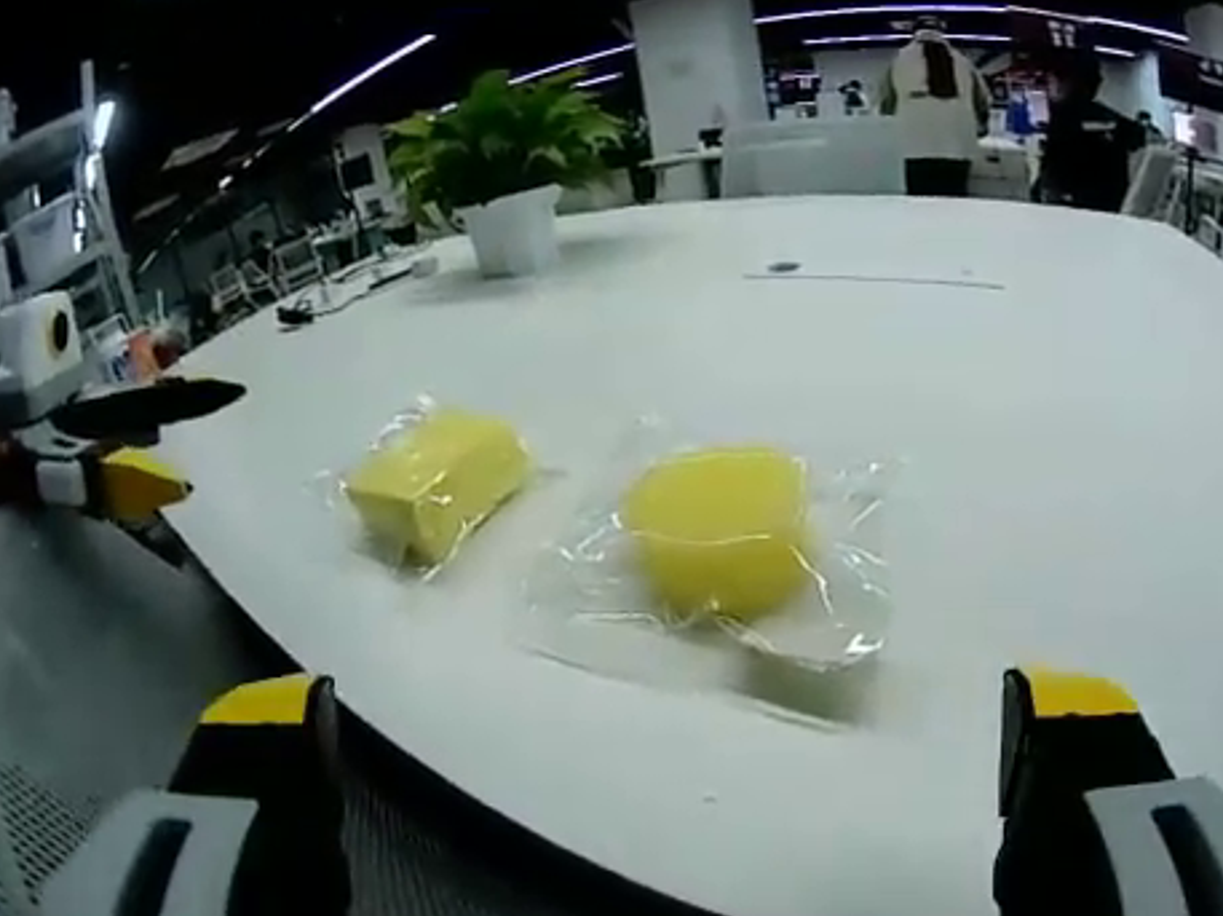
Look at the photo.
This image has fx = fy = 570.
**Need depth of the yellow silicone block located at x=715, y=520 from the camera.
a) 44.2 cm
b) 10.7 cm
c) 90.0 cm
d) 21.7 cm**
d

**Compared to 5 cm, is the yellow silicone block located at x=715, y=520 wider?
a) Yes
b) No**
a

